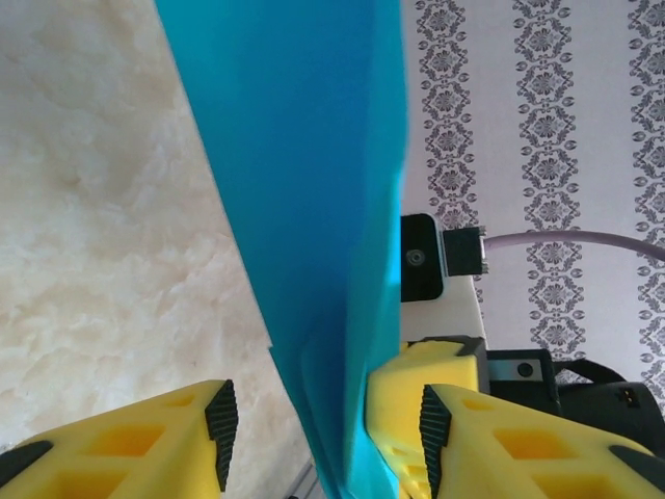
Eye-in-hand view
The distance between the camera and point [174, 256] comes out to 33.9 centimetres.
The distance from the camera to point [88, 342] is 26.0 centimetres.
Looking at point [130, 322] and point [434, 153], the camera sits closer to point [130, 322].
Along the camera's viewing axis, point [309, 187] is 9.0 centimetres out.
Point [296, 159] sits 8.8 centimetres from the camera.
